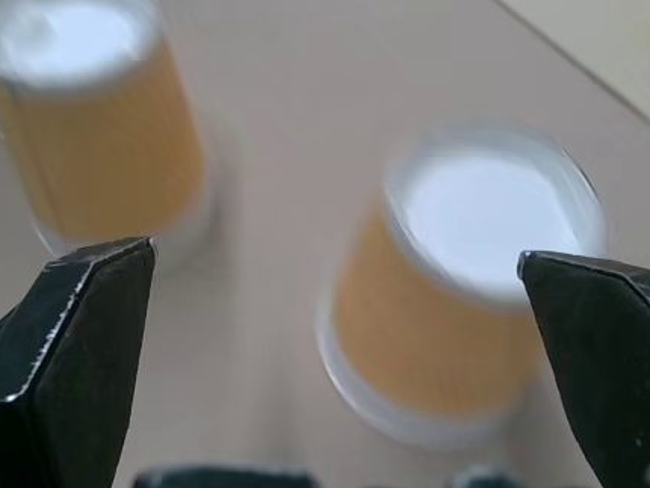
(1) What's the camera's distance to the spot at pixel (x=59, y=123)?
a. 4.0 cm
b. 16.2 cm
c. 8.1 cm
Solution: b
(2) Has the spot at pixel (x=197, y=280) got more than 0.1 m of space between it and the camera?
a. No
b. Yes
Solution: b
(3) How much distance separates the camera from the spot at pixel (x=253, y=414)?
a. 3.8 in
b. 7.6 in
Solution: b
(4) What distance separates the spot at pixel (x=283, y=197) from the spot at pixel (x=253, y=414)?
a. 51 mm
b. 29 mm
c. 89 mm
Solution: c
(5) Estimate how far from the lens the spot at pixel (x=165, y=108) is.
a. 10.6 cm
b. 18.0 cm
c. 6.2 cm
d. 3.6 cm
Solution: b
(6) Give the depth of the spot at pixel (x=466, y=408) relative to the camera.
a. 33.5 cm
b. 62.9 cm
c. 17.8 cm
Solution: c
